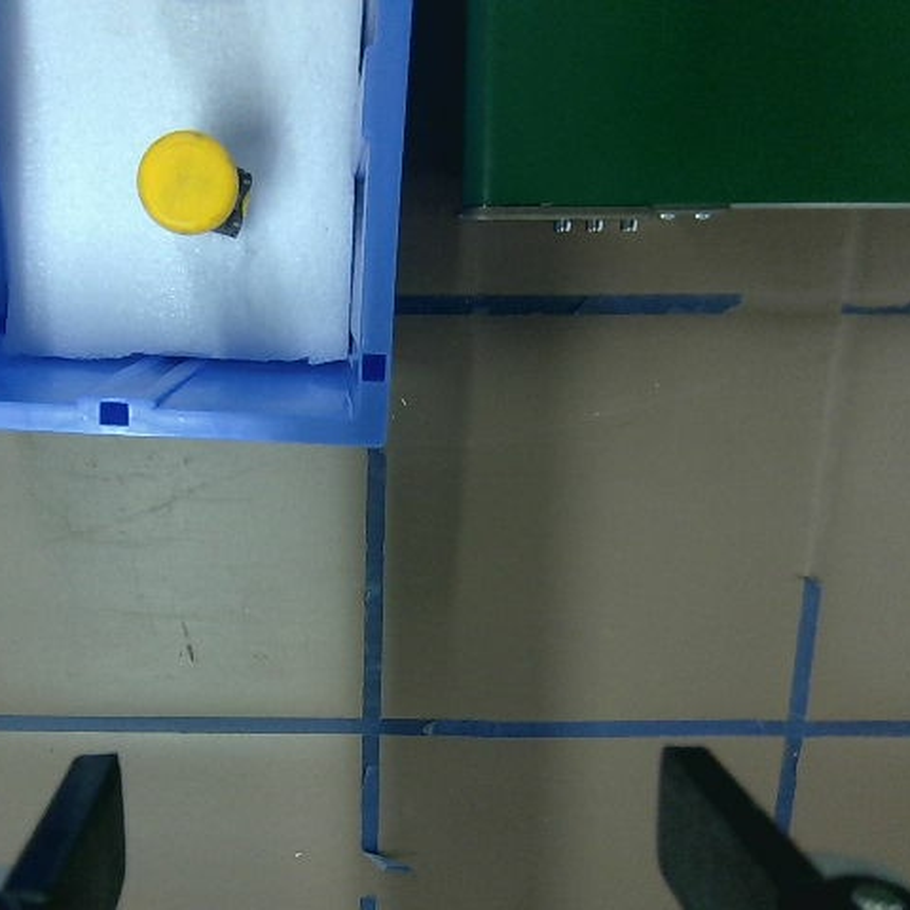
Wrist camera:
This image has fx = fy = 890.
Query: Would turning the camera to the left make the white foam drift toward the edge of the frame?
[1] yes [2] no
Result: 2
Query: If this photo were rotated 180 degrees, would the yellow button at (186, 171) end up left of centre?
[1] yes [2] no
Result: 2
